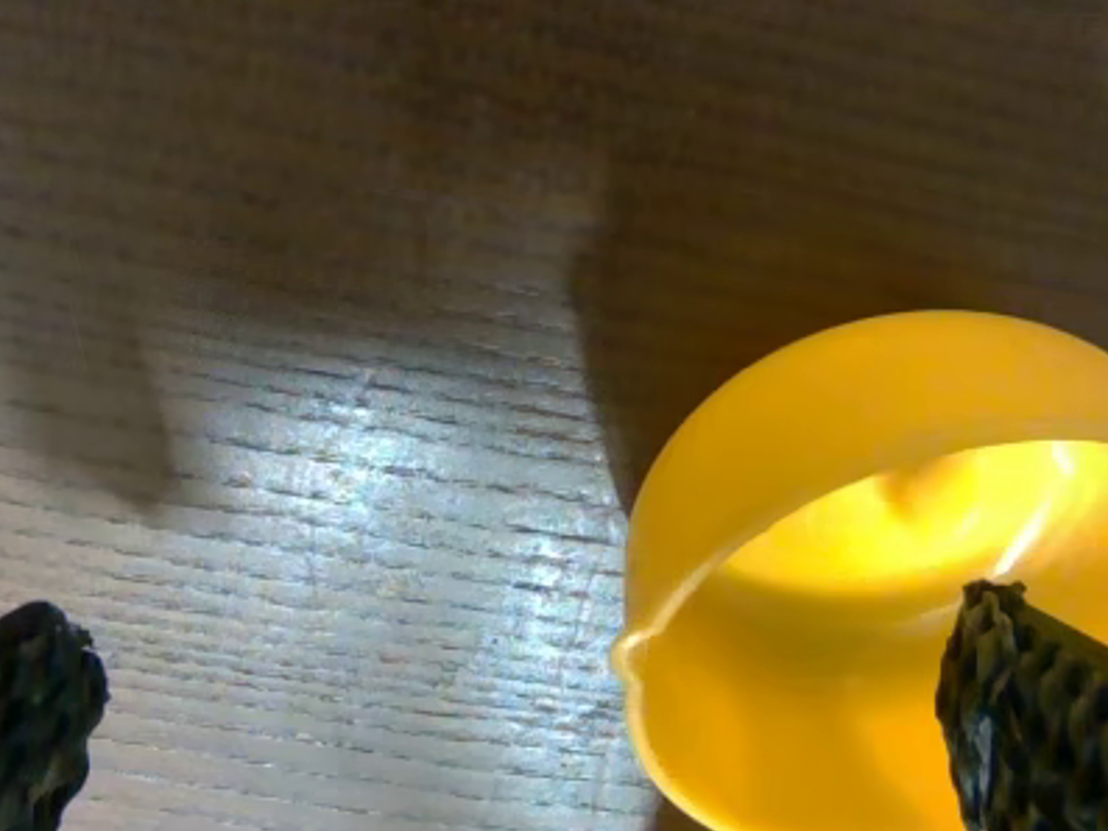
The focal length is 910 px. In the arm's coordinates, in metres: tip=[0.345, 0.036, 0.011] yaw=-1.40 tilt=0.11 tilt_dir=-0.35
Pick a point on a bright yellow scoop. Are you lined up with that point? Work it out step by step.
Bright yellow scoop: at (941, 450)
Where the gripper would land: (507, 542)
Offset right in the picture ≈ 0.034 m
Offset up in the picture ≈ 0.031 m
Picture right, in the arm's axes = (cos(yaw), sin(yaw)) = (cos(-1.40), sin(-1.40)) = (0.170, -0.985)
Picture up, in the arm's axes = (-sin(yaw), cos(yaw)) = (0.985, 0.170)
Move = offset right × picture right + offset up × picture up = 0.034 × (0.170, -0.985) + 0.031 × (0.985, 0.170) = (0.036, -0.028) m
New position = tip + move = (0.345, 0.036) + (0.036, -0.028) = (0.381, 0.008) m
Distance to move = √(0.036² + (-0.028)²) = 0.046 m
Lined up (within 0.02 m)? 0.046 ≥ 0.02, so no
